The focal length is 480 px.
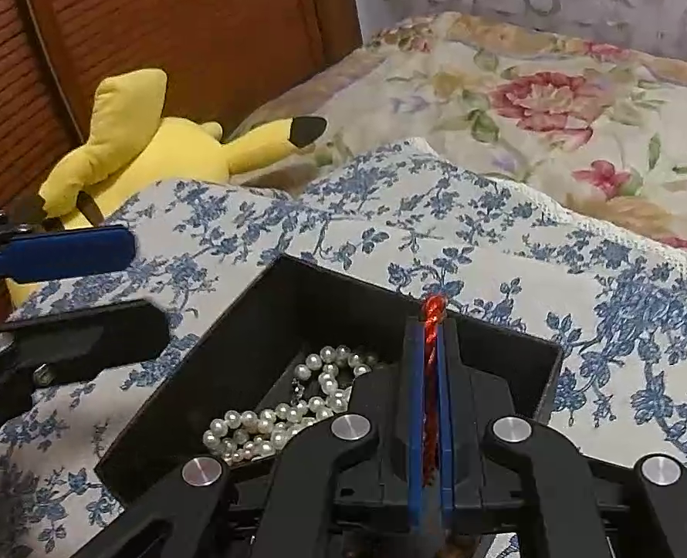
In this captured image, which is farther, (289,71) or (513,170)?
(289,71)

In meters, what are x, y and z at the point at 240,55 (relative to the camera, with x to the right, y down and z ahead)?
(-0.261, -0.513, 1.019)

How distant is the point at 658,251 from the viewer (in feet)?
1.695

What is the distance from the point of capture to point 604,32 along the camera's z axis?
4.903 ft

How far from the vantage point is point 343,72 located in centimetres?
108.9

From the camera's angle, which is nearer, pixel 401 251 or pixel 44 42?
pixel 401 251

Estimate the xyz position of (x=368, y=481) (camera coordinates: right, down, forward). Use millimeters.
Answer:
(3, 34, 75)

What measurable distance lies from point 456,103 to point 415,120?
0.366ft

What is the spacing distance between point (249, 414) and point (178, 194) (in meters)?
0.246

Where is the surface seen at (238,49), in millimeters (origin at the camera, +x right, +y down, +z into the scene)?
(-267, -524, 1011)

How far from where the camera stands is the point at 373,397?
9.6cm

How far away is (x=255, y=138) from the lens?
66.4 cm

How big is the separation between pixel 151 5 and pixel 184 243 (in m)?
0.728

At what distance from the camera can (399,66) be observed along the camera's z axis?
3.448ft

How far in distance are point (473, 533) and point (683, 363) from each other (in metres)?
0.170

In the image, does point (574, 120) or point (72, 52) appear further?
point (574, 120)

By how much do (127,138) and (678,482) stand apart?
67.1 cm

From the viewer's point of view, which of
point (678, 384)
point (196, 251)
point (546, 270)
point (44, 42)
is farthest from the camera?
point (44, 42)

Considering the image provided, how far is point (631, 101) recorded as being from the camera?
82.0 cm

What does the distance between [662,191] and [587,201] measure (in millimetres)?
141

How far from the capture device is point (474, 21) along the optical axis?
45.23 inches

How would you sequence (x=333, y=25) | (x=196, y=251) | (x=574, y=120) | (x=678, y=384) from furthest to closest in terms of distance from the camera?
1. (x=333, y=25)
2. (x=574, y=120)
3. (x=196, y=251)
4. (x=678, y=384)

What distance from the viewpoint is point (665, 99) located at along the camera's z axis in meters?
0.795
